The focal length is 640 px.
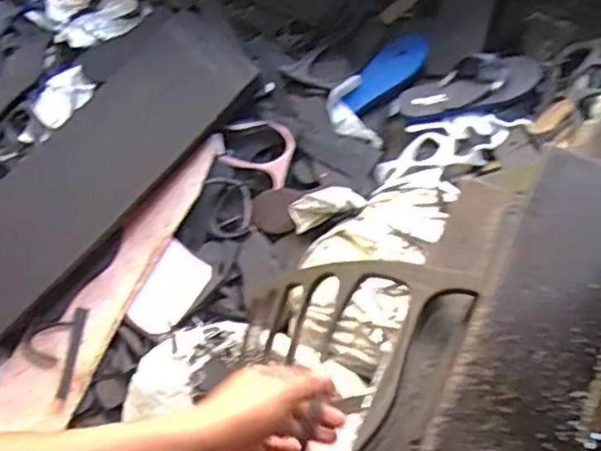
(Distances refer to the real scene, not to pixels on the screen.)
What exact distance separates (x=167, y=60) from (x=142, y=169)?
23.1 cm

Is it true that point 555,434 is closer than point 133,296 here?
Yes

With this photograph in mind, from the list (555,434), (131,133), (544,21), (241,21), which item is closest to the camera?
(555,434)

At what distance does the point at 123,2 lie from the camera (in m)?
1.482

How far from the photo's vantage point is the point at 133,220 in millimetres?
1300

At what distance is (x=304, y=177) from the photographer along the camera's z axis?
129.9cm

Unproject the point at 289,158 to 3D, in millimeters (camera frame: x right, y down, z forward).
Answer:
(-22, -136, 1307)

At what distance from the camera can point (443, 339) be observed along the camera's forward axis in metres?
0.529

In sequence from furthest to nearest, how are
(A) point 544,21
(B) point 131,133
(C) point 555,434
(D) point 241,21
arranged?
(D) point 241,21
(B) point 131,133
(A) point 544,21
(C) point 555,434

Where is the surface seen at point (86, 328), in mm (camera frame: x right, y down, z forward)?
(-419, 202, 1253)

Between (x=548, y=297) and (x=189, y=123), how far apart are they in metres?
0.961

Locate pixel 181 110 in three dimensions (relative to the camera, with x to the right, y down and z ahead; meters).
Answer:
(-0.242, -0.232, 1.295)

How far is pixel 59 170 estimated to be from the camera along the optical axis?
1.357 metres

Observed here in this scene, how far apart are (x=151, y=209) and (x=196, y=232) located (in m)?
0.102

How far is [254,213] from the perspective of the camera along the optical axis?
1298 millimetres

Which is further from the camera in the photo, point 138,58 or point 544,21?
point 138,58

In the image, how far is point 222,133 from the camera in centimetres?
131.2

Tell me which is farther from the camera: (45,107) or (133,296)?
(45,107)

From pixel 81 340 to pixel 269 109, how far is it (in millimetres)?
603

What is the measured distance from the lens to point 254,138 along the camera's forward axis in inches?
52.06

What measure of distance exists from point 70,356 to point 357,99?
763mm

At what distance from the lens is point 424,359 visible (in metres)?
0.525

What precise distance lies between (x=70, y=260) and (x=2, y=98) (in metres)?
0.413
